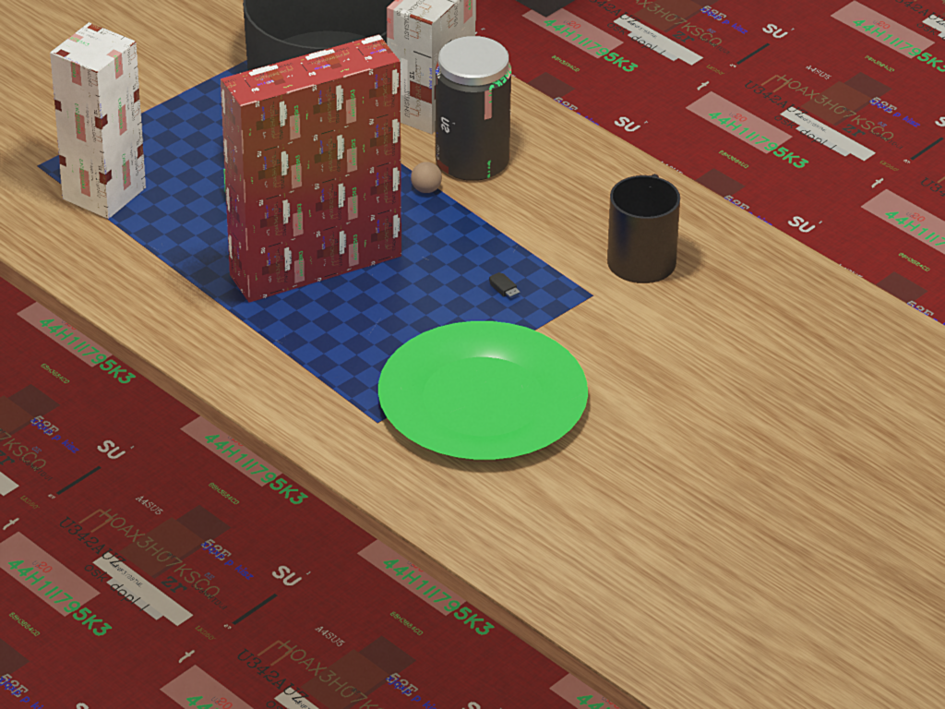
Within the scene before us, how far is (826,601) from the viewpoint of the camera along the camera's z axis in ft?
11.493

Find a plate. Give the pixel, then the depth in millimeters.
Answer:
(483,390), 3739 millimeters

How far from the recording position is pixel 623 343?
12.496ft

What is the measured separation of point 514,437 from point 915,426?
0.436 metres

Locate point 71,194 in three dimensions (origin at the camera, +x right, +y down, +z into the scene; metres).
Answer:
(-0.467, -0.186, 3.980)

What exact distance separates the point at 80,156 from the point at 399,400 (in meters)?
0.511

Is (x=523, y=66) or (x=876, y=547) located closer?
(x=876, y=547)

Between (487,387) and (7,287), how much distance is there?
1.310 m

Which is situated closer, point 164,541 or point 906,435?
point 906,435

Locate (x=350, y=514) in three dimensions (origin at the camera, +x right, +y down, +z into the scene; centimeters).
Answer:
(-13.0, 17.0, 362.2)

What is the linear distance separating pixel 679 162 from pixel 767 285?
1224mm

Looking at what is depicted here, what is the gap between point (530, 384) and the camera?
3747 millimetres

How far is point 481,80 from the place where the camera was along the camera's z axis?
393.5 centimetres

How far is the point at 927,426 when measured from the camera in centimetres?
370.9

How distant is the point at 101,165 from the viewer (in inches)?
154.31

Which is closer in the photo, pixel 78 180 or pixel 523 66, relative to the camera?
pixel 78 180

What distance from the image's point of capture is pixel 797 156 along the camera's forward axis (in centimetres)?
510.7

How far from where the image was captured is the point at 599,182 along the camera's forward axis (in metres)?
4.031
